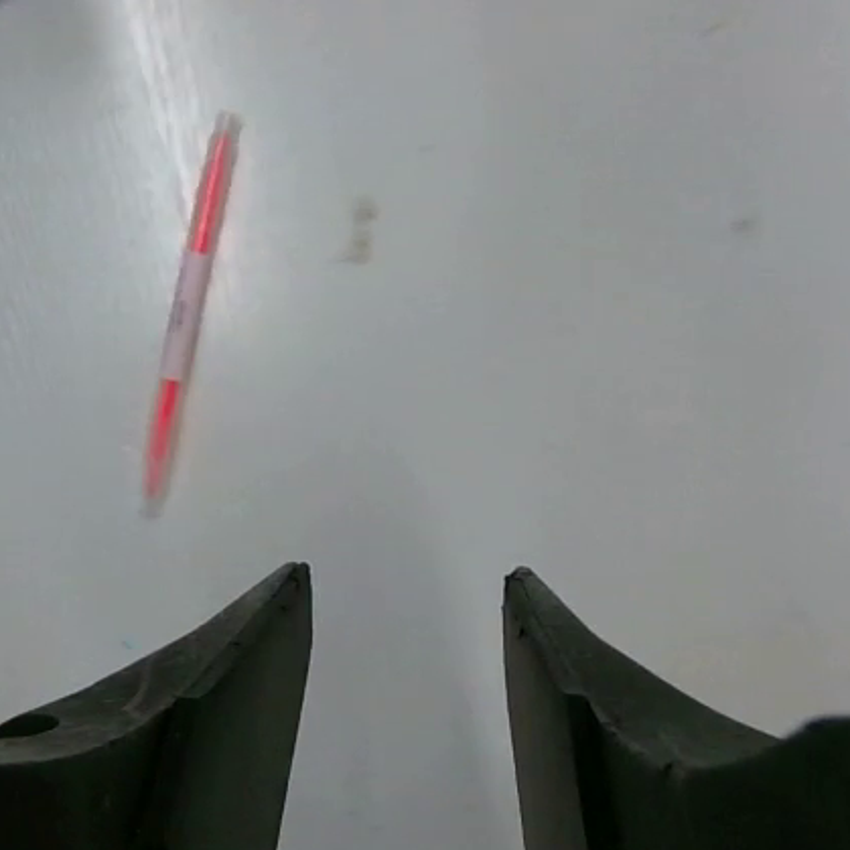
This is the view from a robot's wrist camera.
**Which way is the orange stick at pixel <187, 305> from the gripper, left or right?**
Left.

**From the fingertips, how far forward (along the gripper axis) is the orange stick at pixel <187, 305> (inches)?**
6.5 inches.

